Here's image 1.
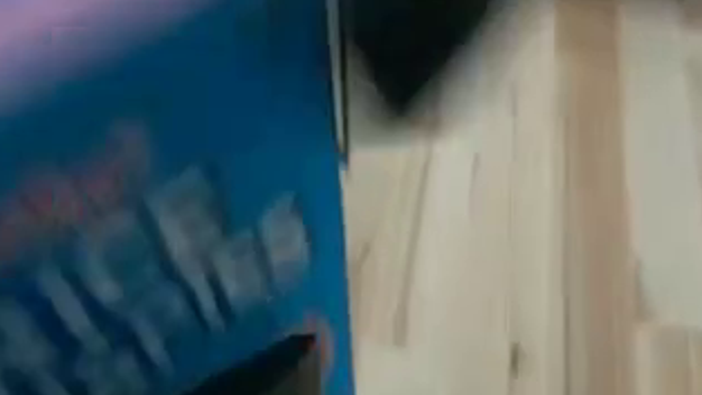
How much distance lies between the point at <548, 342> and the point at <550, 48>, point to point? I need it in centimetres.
21.9
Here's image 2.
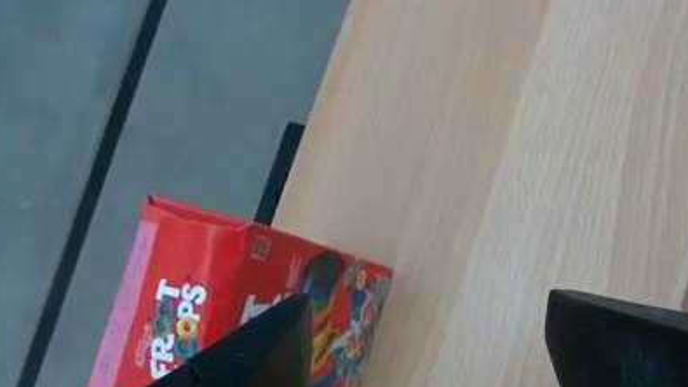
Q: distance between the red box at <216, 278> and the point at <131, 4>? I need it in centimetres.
198.9
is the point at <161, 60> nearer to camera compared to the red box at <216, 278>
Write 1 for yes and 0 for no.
0
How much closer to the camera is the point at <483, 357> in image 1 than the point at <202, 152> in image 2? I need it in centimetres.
130.9
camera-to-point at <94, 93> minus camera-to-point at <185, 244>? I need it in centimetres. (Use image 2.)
172.8
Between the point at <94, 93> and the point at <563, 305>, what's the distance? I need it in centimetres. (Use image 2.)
202.1
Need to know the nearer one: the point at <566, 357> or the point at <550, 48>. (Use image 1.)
point at <566, 357>
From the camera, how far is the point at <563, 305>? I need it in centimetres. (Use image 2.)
9.6
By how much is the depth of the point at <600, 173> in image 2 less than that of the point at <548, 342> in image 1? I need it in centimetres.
10.1
